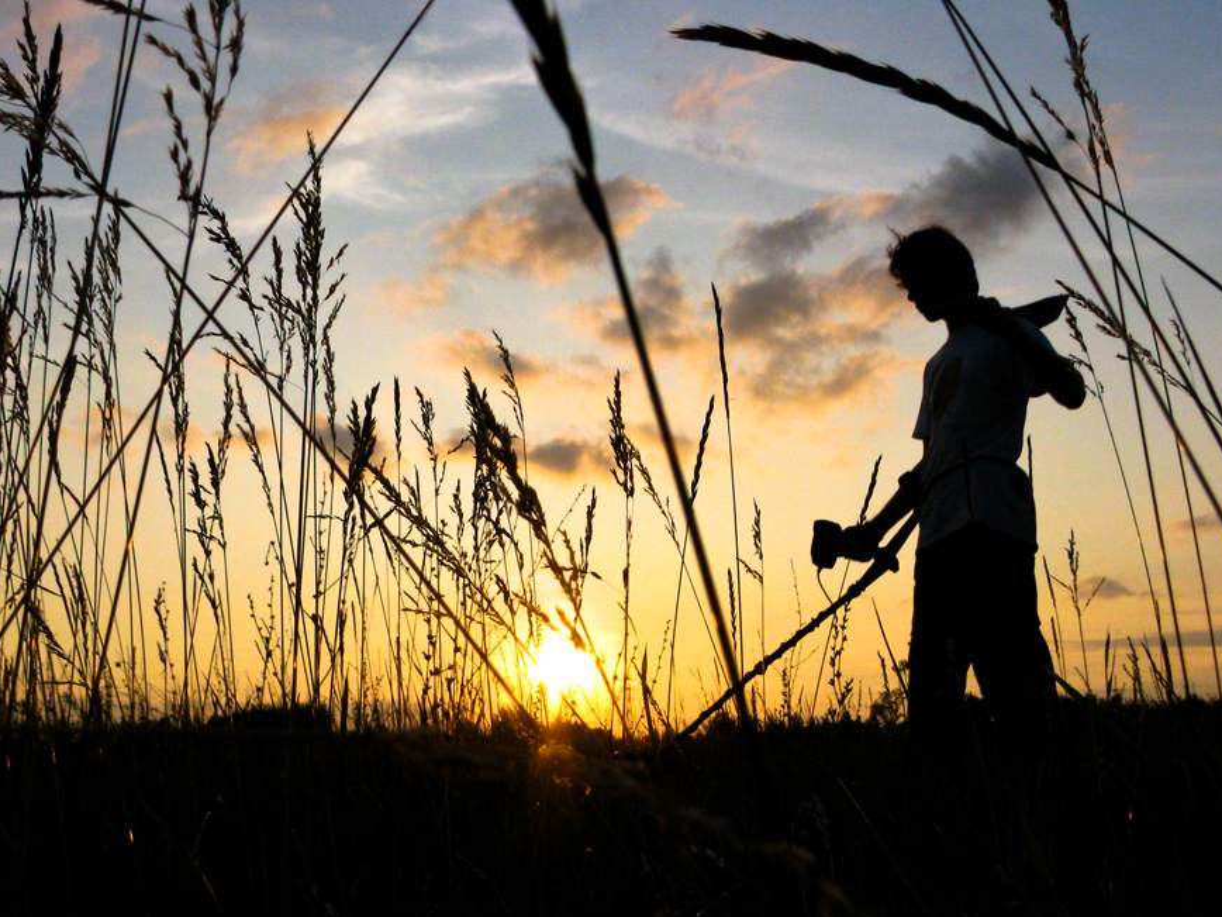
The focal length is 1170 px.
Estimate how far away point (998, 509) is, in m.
2.978
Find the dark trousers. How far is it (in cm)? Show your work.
Pixel: (977, 634)
Opposite edges: (972, 527), (1000, 730)
Span in pixels = sqrt((1000 - 972)^2 + (730 - 527)^2) = 205 px
Actual span: about 51.9 cm
Depth = focal length * actual span / span in pixels = 1170 * 51.9 / 205 = 296.2 cm
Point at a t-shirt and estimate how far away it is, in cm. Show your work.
Pixel: (977, 437)
Opposite edges: (972, 521), (980, 327)
Span in pixels = sqrt((980 - 972)^2 + (521 - 327)^2) = 194 px
Actual span: about 51.2 cm
Depth = focal length * actual span / span in pixels = 1170 * 51.2 / 194 = 308.8 cm
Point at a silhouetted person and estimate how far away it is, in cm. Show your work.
Pixel: (973, 493)
Opposite edges: (948, 231), (998, 730)
Span in pixels = sqrt((998 - 948)^2 + (730 - 231)^2) = 501 px
Actual span: about 130.4 cm
Depth = focal length * actual span / span in pixels = 1170 * 130.4 / 501 = 304.5 cm
